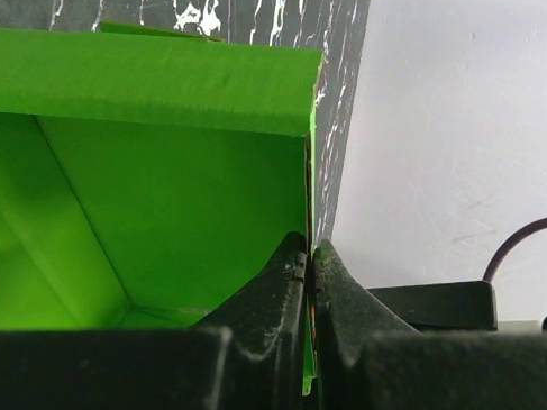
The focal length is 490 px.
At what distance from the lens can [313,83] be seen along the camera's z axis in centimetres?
9.9

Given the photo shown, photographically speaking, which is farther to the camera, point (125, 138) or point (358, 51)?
point (358, 51)

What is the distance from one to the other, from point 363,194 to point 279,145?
2.036 ft

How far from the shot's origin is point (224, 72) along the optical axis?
101 millimetres

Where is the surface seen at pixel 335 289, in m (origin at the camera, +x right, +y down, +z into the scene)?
(0.013, 0.017, 0.101)

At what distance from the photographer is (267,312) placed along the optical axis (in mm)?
89

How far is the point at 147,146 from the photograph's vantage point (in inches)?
5.41

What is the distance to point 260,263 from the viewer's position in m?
0.167

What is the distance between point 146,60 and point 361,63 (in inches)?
25.45

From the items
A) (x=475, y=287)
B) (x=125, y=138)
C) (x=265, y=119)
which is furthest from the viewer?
(x=475, y=287)

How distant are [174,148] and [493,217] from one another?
25.51 inches

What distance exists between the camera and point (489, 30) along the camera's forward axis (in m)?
0.669

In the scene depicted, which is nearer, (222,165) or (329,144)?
(222,165)

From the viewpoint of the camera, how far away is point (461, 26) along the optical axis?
0.679 metres

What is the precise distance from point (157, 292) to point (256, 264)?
0.047 m

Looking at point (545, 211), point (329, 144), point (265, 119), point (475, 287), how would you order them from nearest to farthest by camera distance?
1. point (265, 119)
2. point (475, 287)
3. point (329, 144)
4. point (545, 211)

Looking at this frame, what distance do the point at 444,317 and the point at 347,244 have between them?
0.531 meters

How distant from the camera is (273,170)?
0.441 feet

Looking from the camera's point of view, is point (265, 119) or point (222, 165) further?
point (222, 165)

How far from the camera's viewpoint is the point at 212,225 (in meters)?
0.156

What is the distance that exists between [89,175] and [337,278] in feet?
0.280

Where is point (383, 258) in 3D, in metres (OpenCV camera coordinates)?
(0.169, 0.082, 0.731)

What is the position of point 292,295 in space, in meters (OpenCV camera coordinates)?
(0.004, 0.018, 0.099)
